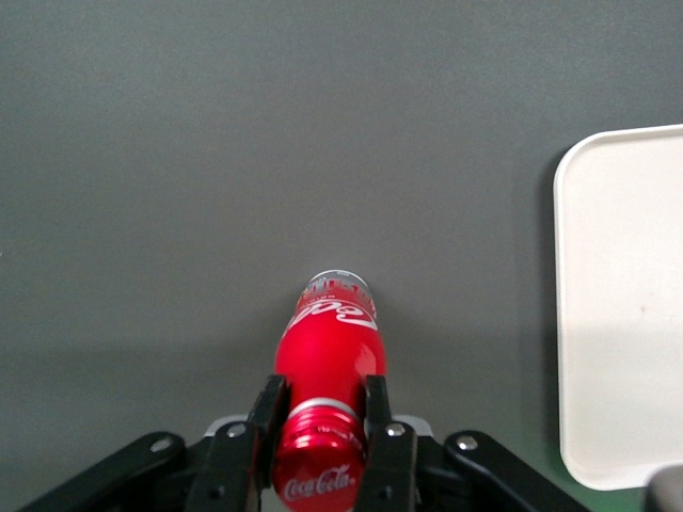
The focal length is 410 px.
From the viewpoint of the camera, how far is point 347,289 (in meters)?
0.237

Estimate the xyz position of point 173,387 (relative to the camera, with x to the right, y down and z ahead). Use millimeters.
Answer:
(-125, 95, 296)

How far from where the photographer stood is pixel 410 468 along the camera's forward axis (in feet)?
0.294

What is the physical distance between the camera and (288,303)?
29.1 cm

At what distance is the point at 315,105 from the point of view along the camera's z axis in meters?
0.272

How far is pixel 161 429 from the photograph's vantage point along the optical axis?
0.985 feet

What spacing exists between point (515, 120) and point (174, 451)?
27.7 centimetres

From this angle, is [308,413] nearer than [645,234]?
Yes

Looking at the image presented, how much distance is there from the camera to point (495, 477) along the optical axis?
0.088m

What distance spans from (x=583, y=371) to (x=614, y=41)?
0.771 feet

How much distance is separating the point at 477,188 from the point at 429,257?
5.8cm

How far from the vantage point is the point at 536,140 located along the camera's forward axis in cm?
28.2

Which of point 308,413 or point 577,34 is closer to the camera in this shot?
point 308,413

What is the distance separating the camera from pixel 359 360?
0.535 feet

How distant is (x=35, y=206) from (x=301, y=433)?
0.261 meters

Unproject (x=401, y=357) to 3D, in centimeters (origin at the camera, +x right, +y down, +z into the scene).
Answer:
(4.1, 7.4, 30.1)

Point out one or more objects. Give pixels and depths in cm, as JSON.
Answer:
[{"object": "red cap", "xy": [320, 459], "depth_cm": 12.0}]

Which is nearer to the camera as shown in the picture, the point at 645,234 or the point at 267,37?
the point at 267,37
